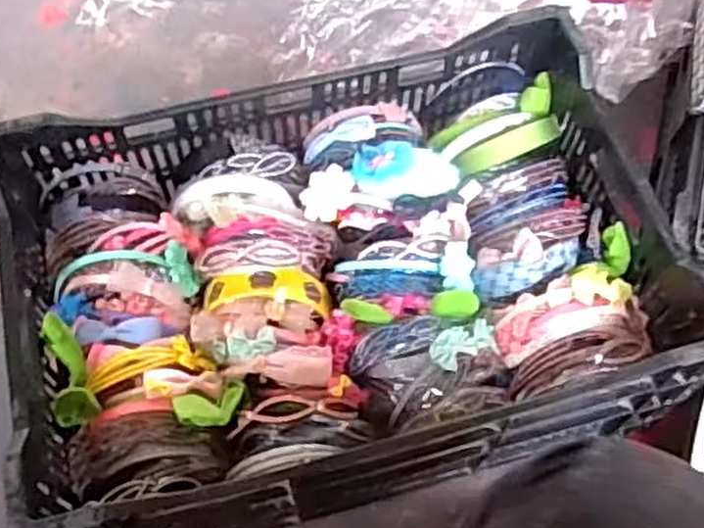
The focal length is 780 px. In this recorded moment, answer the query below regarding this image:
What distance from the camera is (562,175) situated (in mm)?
840

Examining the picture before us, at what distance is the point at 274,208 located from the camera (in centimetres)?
76.8

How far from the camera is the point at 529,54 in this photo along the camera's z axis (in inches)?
33.50

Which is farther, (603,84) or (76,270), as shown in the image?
(603,84)

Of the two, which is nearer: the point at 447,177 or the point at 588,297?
the point at 588,297

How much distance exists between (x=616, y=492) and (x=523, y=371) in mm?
399

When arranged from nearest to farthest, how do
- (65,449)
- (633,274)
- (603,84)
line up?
1. (65,449)
2. (633,274)
3. (603,84)

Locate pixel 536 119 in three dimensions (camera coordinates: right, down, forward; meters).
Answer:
(0.194, -0.152, 0.831)

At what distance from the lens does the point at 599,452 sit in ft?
1.277

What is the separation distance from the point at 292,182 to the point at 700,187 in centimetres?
41.2

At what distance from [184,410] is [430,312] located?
251 millimetres

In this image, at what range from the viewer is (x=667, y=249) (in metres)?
0.724

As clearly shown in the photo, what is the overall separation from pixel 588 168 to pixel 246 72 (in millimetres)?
530

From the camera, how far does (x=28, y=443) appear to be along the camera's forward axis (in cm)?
61.1

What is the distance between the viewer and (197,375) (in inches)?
27.49

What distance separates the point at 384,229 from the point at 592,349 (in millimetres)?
229

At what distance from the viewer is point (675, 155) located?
915 millimetres

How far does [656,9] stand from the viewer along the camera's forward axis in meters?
1.023

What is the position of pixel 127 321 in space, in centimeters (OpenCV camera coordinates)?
(-21.4, 5.5, 73.7)

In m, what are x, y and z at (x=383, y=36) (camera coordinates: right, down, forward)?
(0.040, -0.295, 1.028)

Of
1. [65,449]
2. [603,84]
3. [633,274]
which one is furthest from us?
[603,84]

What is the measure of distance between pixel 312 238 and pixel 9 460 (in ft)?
1.138

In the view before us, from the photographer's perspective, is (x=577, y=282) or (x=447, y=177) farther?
(x=447, y=177)
